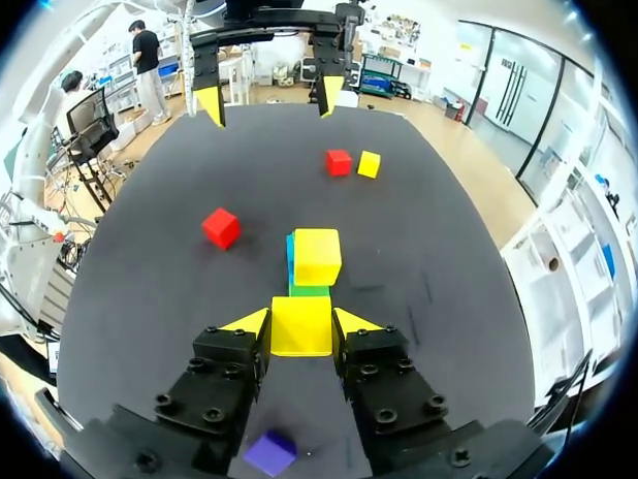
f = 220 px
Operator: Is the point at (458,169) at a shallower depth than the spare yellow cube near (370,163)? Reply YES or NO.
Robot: NO
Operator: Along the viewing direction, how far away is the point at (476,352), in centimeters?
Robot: Close to 17.9 centimeters.
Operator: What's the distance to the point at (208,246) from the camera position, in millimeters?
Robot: Estimated at 236 millimeters.
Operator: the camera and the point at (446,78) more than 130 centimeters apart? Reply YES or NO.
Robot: YES
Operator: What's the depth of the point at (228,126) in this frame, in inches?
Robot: Around 16.5 inches.
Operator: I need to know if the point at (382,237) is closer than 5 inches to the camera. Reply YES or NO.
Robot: NO
